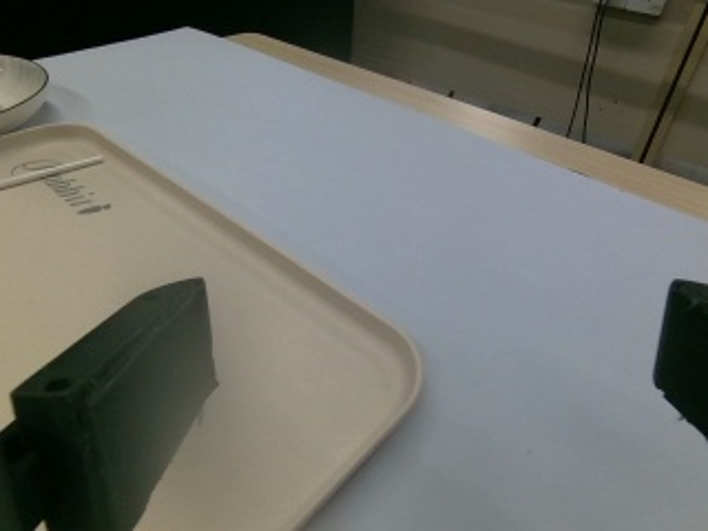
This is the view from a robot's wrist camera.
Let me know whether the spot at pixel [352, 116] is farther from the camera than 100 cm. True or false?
false
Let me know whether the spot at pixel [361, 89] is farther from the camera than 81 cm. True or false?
false
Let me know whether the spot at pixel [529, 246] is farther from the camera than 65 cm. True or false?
false
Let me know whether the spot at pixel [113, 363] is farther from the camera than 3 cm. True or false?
true
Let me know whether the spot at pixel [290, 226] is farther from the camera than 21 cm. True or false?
true
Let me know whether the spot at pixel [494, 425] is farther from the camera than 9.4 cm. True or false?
true
